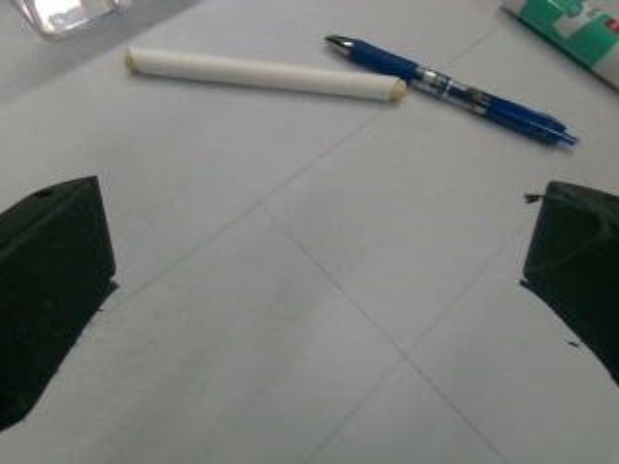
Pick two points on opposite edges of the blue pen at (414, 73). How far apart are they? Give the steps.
True size ≈ 14.9 cm
Edge pixels: (326, 36), (577, 142)
Size in pixels = √((577 - 326)² + (142 - 36)²) = 272 px
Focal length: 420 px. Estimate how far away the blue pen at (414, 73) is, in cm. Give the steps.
Depth = focal length · true size / size in pixels = 420 · 14.9 / 272 = 23.0 cm
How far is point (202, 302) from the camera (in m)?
0.17
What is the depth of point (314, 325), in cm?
17.5
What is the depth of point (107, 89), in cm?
21.3
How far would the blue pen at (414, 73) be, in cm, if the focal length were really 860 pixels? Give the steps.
Depth = focal length · true size / size in pixels = 860 · 14.9 / 272 = 47.1 cm
